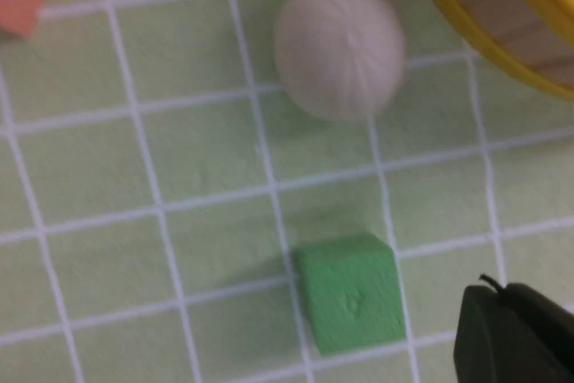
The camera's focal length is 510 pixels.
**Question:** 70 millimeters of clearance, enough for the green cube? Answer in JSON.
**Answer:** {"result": true}

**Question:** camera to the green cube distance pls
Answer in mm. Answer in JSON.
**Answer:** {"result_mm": 192}

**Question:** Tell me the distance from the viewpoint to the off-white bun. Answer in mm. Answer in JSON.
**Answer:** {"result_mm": 180}

